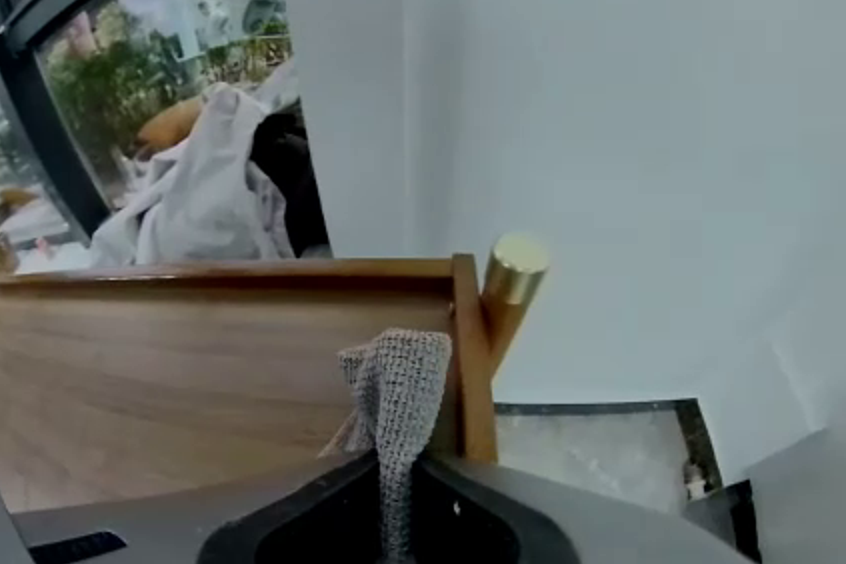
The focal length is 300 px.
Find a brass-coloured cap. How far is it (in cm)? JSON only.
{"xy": [517, 261], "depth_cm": 11.1}
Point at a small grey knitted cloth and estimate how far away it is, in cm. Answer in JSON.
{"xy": [397, 371], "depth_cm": 9.7}
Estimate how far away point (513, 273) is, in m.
0.111
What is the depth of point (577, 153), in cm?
25.5
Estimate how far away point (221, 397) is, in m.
0.132
